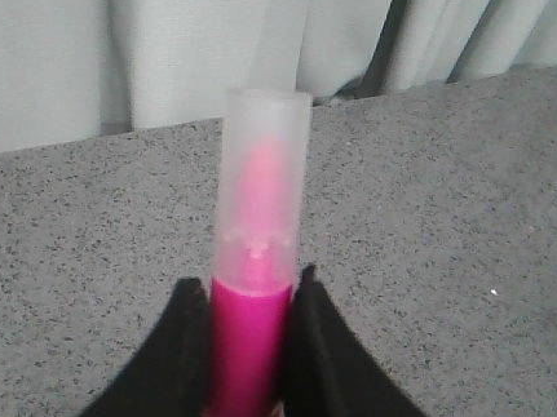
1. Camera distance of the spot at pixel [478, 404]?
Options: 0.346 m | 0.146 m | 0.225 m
0.346 m
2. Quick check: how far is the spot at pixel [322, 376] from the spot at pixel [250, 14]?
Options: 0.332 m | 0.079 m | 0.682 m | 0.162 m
0.332 m
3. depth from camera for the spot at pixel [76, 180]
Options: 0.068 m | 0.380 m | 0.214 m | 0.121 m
0.380 m
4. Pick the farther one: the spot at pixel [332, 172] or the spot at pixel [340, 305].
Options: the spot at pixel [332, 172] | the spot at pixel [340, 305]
the spot at pixel [332, 172]
